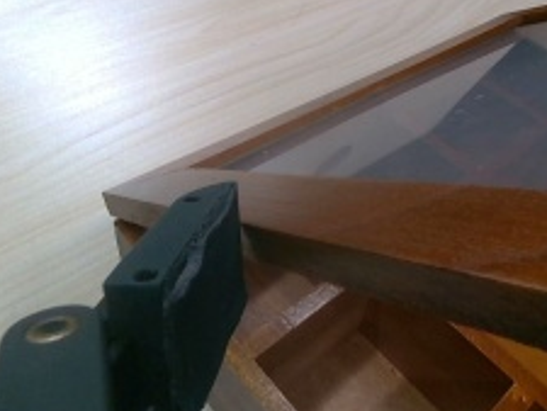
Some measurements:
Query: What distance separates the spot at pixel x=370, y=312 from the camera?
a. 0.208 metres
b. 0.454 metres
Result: a.
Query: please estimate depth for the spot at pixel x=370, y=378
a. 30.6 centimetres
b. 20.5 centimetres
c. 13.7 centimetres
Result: b.
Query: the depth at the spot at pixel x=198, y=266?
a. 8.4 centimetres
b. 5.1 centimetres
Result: a.
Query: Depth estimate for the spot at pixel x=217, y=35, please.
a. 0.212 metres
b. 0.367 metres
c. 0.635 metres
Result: b.
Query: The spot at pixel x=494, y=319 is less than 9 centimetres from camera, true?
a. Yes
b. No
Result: a.
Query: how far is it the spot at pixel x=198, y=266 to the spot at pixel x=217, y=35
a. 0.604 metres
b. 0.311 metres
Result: b.
